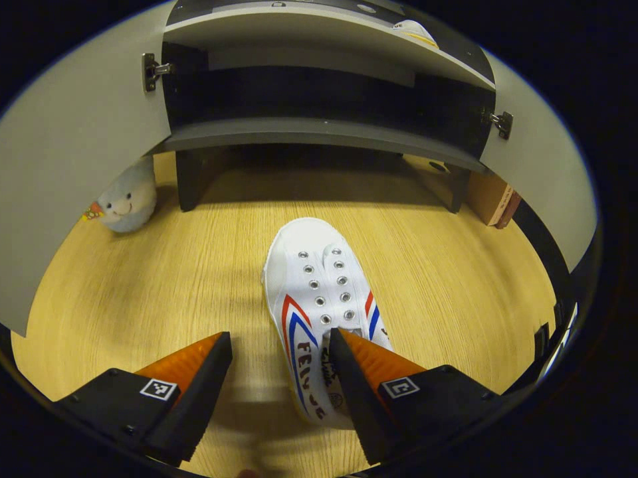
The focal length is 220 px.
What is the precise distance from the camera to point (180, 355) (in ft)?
0.292

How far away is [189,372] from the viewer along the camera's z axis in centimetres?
7.6

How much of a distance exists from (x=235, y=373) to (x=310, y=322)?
84 mm

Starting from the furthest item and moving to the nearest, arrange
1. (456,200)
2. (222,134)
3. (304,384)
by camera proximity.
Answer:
(456,200) > (222,134) > (304,384)

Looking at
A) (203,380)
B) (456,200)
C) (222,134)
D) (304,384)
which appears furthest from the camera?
(456,200)

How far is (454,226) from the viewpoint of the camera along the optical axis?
0.336m

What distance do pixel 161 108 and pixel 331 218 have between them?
0.269 m

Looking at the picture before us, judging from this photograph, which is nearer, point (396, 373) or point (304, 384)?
point (396, 373)

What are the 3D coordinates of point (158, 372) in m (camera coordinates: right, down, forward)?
(-0.078, 0.081, 0.065)

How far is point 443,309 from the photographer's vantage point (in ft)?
0.694

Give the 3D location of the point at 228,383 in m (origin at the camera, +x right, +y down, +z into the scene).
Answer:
(-0.068, 0.138, 0.126)

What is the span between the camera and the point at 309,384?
11.5 centimetres

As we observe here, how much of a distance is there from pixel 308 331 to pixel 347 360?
45mm

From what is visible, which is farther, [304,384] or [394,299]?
[394,299]

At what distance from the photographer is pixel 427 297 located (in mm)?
222

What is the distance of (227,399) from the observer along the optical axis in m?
0.114

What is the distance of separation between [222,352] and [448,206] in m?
0.469

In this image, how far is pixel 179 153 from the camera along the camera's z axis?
0.201 meters

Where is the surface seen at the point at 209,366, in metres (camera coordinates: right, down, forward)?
(-0.057, 0.083, 0.087)

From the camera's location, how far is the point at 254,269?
0.212 m

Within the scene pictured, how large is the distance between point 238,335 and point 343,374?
0.104m

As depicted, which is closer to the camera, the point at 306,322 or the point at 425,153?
the point at 306,322

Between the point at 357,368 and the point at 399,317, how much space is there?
123mm
